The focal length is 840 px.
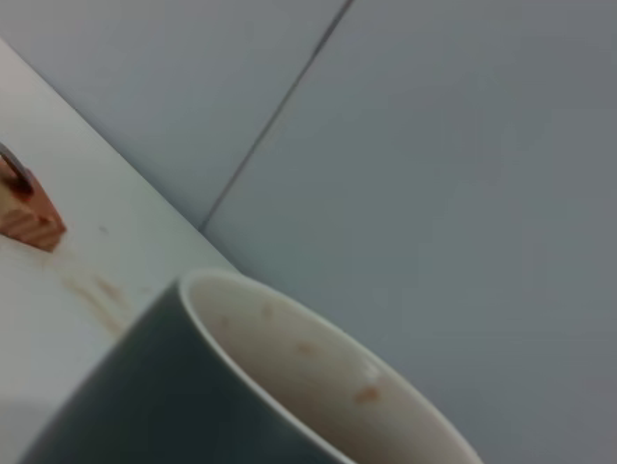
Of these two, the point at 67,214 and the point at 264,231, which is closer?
the point at 67,214

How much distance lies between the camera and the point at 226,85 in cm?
63.8

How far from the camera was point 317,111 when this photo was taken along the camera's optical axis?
1.939 feet

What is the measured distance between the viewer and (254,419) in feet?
0.50

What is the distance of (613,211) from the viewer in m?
0.48

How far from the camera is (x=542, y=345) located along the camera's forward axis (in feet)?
1.58

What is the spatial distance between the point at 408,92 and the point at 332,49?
7.0 centimetres

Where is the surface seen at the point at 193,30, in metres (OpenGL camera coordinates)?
(-0.090, 0.158, -0.666)

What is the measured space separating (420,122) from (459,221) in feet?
0.24

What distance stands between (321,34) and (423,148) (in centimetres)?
12.2

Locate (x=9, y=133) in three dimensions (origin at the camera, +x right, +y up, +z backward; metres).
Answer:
(-0.189, 0.062, -0.530)

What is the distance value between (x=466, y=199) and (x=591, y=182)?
0.233ft

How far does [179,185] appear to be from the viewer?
2.115ft

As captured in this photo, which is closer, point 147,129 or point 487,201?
point 487,201

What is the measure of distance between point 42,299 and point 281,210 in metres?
0.27

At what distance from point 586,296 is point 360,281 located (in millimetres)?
139

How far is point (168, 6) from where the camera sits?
68.5 centimetres

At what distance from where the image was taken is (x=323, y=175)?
57.8cm

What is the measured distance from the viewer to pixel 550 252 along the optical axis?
1.604 feet

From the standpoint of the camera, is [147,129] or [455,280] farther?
[147,129]

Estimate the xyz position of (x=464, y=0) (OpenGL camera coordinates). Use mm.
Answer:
(98, 145, -549)
